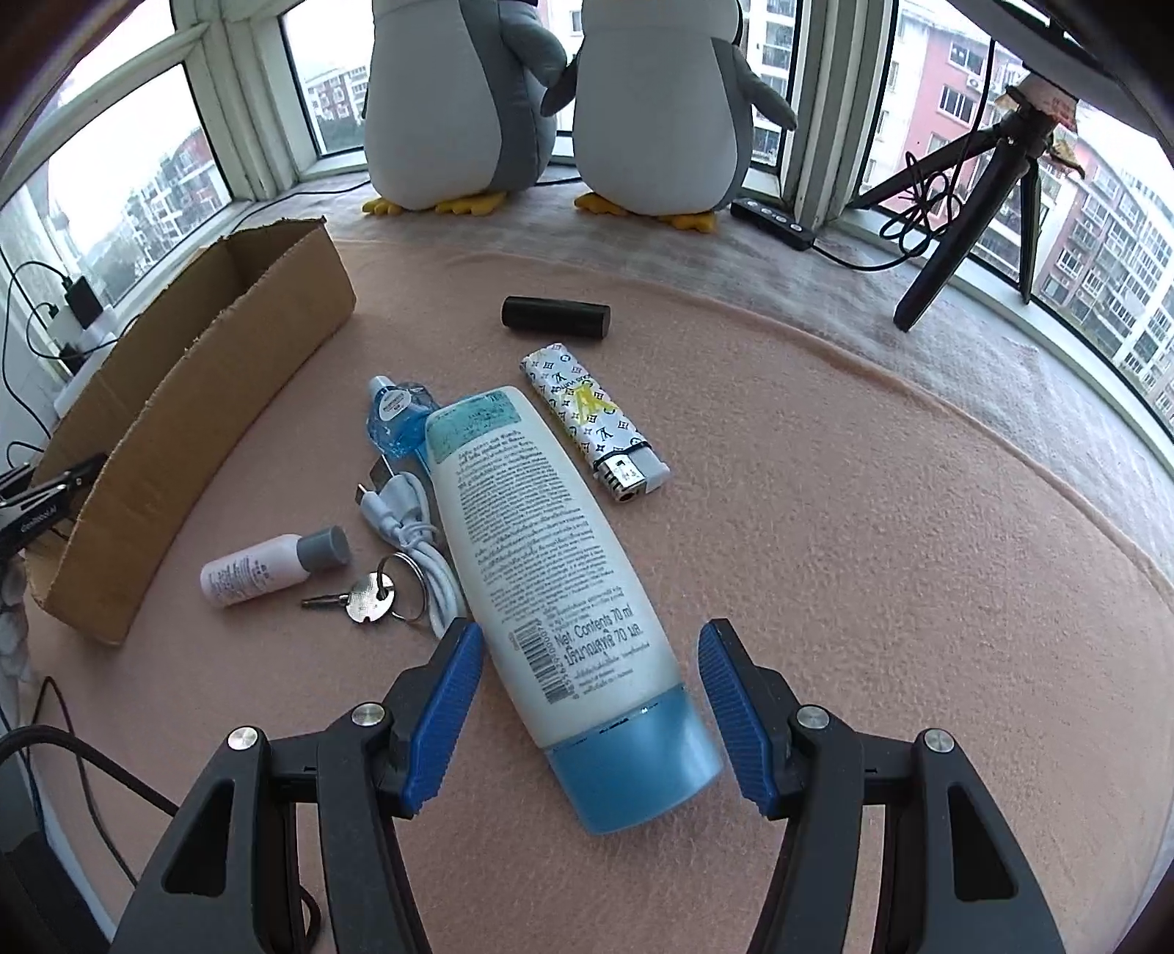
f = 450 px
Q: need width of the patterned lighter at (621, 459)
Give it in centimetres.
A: ~2.2 cm
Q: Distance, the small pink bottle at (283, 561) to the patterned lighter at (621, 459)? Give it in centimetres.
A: ~13.3 cm
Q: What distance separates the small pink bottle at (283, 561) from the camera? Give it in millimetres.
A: ~141 mm
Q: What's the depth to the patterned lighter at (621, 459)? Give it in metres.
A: ~0.162 m
